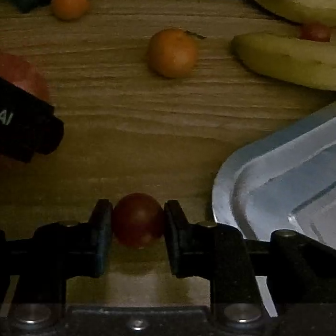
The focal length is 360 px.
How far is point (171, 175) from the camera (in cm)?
19.6
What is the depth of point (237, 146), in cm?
20.6
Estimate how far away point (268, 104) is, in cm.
22.4
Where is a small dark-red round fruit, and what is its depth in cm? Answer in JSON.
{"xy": [138, 220], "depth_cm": 13.1}
